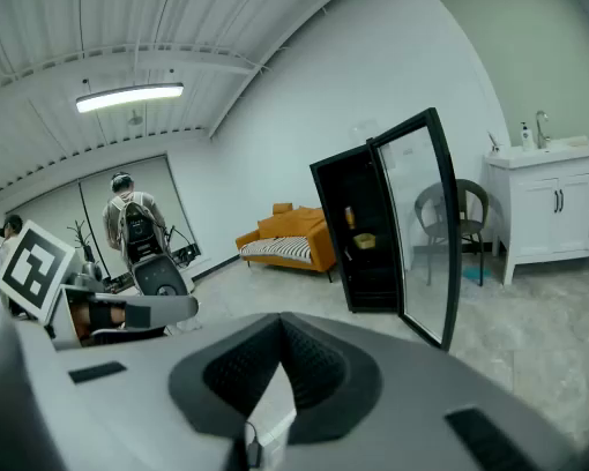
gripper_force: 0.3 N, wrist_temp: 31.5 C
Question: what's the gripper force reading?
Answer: The gripper force reads 0.3 N.

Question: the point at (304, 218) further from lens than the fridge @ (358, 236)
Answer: yes

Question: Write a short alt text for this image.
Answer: Wide-angle wrist camera view of a white-walled room with a sofa, an open black cabinet with a glass door, and a person wearing a backpack.

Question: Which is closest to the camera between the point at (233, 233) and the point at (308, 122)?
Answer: point at (308, 122)

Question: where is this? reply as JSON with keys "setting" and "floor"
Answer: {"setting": "indoor room", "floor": "light grey, stone-look"}

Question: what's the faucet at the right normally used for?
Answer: Running water for washing

